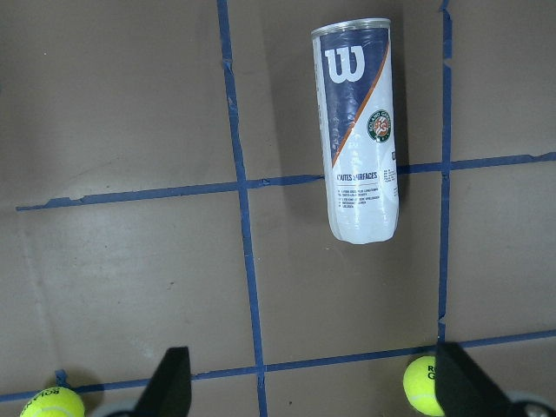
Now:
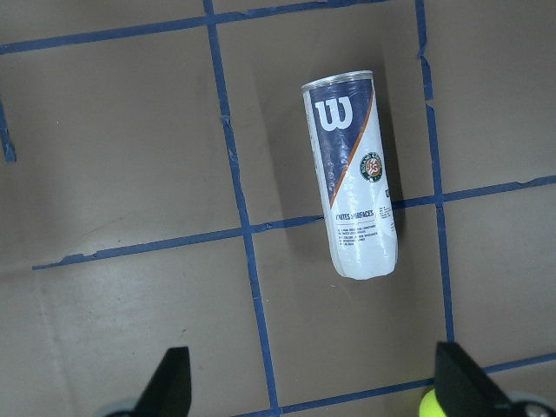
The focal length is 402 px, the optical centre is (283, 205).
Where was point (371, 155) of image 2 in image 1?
[380, 112]
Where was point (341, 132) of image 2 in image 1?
[351, 85]
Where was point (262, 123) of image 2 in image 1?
[266, 71]
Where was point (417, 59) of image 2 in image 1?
[439, 12]
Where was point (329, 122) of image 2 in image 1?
[339, 74]
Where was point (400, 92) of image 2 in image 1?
[416, 48]
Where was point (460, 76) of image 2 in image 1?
[483, 34]
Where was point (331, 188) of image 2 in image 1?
[334, 146]
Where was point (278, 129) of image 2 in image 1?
[282, 79]
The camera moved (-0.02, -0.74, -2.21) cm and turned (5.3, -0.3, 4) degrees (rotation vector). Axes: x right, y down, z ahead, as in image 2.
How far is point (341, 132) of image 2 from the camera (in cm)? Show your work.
Match in image 1: (351, 85)
Lens distortion: small
With the camera's turn undone = (351, 85) rotated by (-5.3, 0.3, -4) degrees = (344, 120)
Parallax in y = 120 - 132 = -12 px
Pixels from centre = 120 - 205 = -85 px
Depth = (focal length * move down - pixels from centre * move ahead) / parallax = (402 * (-0.74) - (-85) * (-2.21)) / (-12) = (-297.48 - 187.85) / (-12) = -485.33 / (-12) = 40.4 cm
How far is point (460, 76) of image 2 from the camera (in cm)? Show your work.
Match in image 1: (483, 34)
Lens distortion: small
With the camera's turn undone = (483, 34) rotated by (-5.3, 0.3, -4) degrees = (468, 63)
Parallax in y = 63 - 76 = -13 px
Pixels from centre = 63 - 205 = -142 px
Depth = (focal length * move down - pixels from centre * move ahead) / parallax = (402 * (-0.74) - (-142) * (-2.21)) / (-13) = (-297.48 - 313.82) / (-13) = -611.3 / (-13) = 47.0 cm
